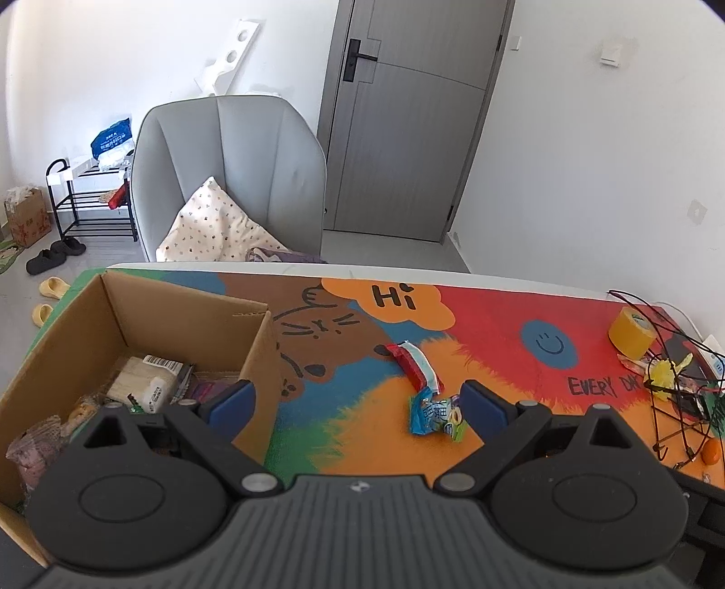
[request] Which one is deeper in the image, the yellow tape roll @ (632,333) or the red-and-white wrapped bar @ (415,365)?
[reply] The yellow tape roll is the farther one.
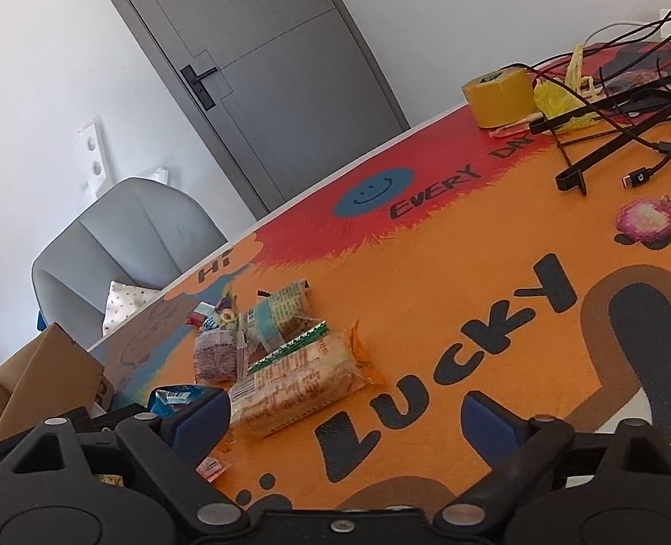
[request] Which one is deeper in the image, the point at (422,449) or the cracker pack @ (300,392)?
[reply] The cracker pack @ (300,392) is the farther one.
